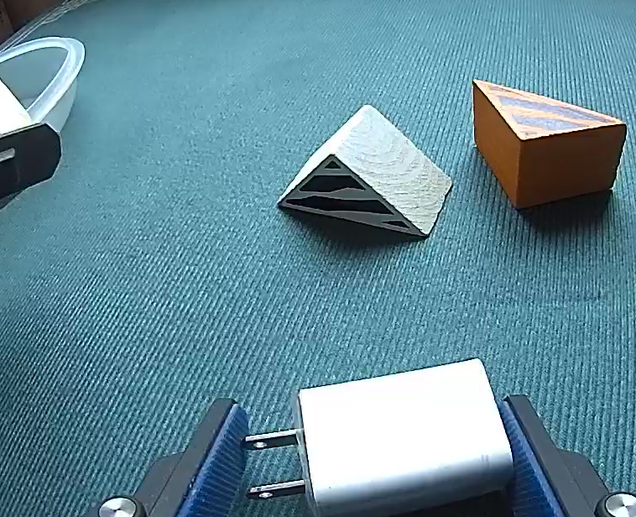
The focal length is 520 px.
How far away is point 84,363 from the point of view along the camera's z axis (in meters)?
0.157

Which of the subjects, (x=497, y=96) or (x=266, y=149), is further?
(x=266, y=149)

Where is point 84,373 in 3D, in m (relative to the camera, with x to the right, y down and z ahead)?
(-0.077, 0.037, 0.154)

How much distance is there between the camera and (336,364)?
0.139 meters

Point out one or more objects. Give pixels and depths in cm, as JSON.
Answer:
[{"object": "white plug charger", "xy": [405, 444], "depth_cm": 9.7}, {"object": "orange striped wedge", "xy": [545, 144], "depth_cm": 14.5}]

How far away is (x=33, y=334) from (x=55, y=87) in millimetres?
140

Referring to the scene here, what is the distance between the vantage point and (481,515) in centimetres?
10.3

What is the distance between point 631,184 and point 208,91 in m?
0.210

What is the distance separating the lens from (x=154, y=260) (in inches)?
7.18

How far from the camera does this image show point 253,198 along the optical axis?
0.636ft

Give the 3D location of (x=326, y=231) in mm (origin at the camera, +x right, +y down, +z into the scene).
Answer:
(3, -9, 174)

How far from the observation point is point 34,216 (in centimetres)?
22.3

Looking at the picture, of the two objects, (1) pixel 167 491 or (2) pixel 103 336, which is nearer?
(1) pixel 167 491

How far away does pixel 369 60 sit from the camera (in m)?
0.252

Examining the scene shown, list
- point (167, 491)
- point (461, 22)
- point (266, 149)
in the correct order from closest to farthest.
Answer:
1. point (167, 491)
2. point (266, 149)
3. point (461, 22)

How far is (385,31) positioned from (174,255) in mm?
183

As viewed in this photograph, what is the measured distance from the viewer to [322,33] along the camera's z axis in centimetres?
28.7

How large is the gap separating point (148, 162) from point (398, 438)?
0.180 meters
